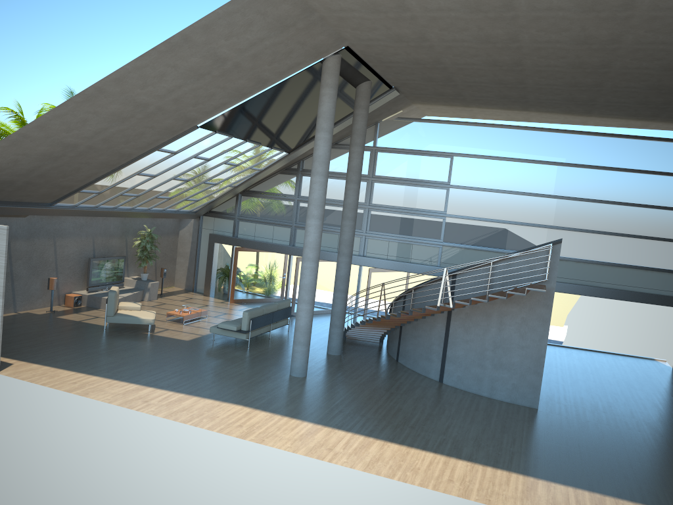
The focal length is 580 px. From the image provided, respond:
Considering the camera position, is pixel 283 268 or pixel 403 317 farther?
pixel 283 268

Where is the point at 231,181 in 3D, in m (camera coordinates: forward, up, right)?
(18.81, 2.28, -3.38)

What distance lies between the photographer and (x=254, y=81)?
12.1m

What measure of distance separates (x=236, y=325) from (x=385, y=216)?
6.36 meters

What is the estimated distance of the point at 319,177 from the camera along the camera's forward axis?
487 inches

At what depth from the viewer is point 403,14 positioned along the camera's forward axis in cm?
983

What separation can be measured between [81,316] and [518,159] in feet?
43.5

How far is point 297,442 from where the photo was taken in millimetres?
9279

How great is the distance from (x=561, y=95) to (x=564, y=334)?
32.9ft

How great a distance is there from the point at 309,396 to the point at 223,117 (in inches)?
256

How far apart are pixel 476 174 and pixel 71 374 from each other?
12.2m

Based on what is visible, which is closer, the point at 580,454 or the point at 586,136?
the point at 580,454

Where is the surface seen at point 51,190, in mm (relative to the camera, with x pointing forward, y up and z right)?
(13939, 1485, -6814)

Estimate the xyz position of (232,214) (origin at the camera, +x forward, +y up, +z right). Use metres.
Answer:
(20.85, 1.35, -3.73)

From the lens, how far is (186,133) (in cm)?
1335

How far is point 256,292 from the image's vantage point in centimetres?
2099

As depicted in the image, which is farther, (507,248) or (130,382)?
(507,248)

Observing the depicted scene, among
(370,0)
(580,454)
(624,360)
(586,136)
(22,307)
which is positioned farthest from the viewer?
(624,360)

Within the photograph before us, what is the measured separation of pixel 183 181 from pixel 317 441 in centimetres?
1000

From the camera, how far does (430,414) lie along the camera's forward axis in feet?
37.0

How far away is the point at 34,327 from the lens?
47.1 feet

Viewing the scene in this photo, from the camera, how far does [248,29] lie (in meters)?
9.98

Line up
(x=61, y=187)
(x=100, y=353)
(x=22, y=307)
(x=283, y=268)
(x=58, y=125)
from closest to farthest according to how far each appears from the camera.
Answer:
1. (x=58, y=125)
2. (x=100, y=353)
3. (x=61, y=187)
4. (x=22, y=307)
5. (x=283, y=268)
